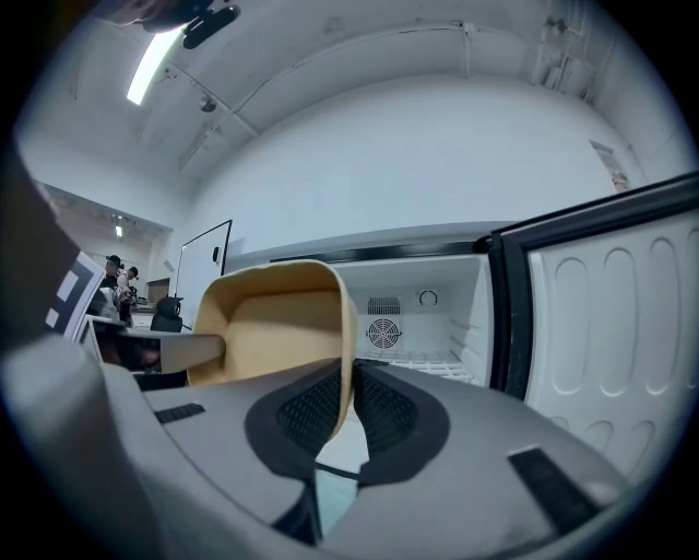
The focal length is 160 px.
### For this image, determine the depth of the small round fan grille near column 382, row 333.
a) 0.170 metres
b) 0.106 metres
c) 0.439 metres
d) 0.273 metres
c

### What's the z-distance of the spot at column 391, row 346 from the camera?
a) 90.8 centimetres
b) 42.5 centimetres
b

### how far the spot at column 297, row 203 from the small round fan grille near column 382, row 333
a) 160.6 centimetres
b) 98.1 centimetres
b

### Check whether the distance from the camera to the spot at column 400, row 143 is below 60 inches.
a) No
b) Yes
b

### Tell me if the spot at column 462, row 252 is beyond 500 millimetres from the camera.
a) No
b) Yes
a

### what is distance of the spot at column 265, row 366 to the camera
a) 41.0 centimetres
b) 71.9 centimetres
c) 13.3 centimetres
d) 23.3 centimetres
c

